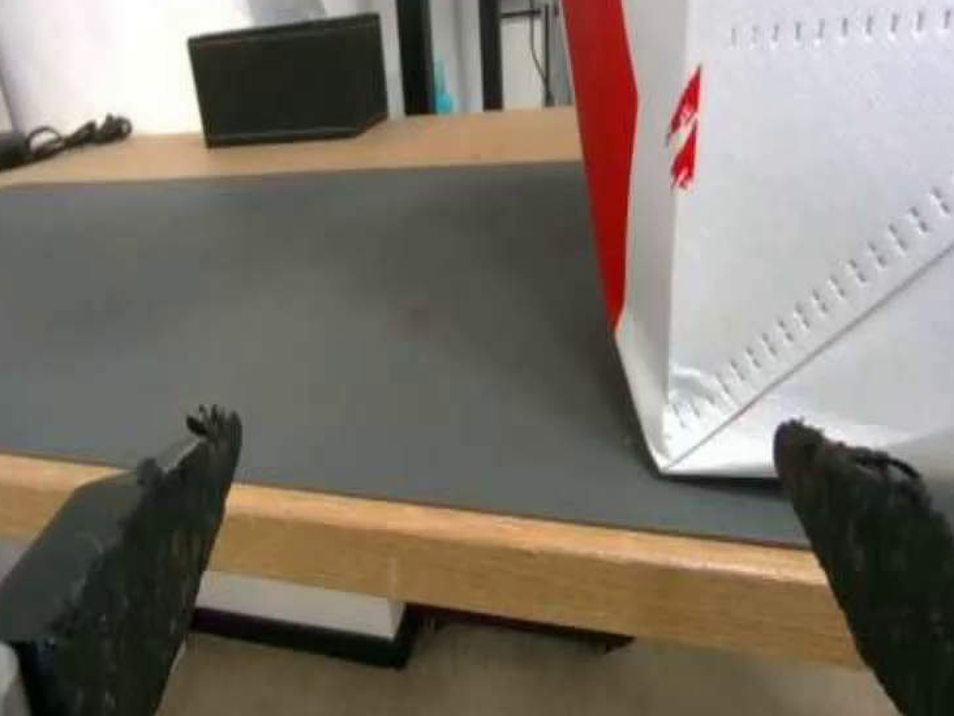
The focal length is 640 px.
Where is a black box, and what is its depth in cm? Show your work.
Position in the image: (288, 76)
Endpoints: (196, 96), (384, 71)
Span in pixels = sqrt((384 - 196)**2 + (96 - 71)**2) = 190 px
Real span ~ 22.7 cm
Distance = focal length * real span / span in pixels = 640 * 22.7 / 190 = 76.5 cm
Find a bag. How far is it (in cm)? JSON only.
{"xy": [854, 215], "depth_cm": 18.0}
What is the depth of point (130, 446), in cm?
25.9
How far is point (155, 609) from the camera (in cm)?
9.3
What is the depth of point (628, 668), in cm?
114.8
